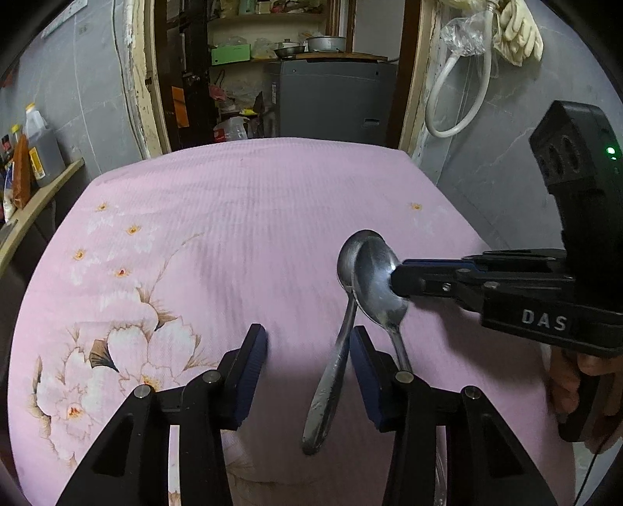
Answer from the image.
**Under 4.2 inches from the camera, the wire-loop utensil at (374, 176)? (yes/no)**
Not in this picture.

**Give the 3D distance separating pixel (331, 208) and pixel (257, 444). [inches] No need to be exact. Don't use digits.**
Seven inches.

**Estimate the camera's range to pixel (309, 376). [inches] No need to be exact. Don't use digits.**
Four inches.

